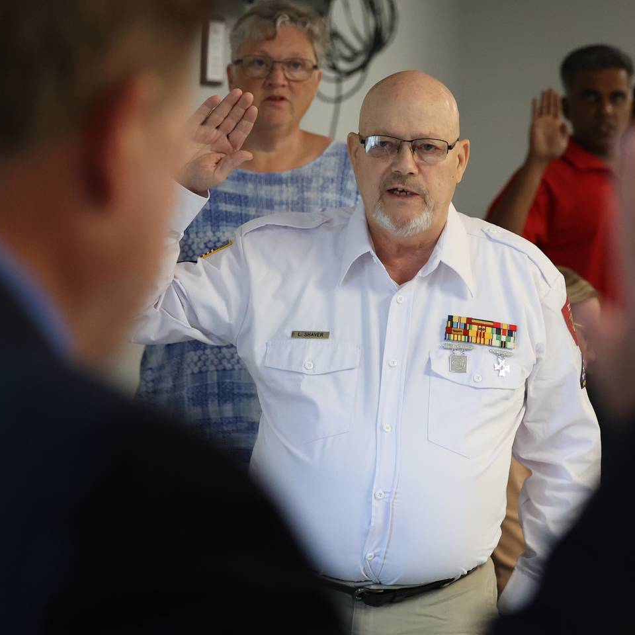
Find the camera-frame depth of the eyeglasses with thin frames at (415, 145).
237.6 cm.
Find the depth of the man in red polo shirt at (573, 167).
323.3 cm.
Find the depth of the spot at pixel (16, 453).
116.0 cm.
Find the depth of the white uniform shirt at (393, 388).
222.2 cm.
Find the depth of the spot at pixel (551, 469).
231.8 cm.
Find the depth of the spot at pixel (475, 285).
230.6 cm.
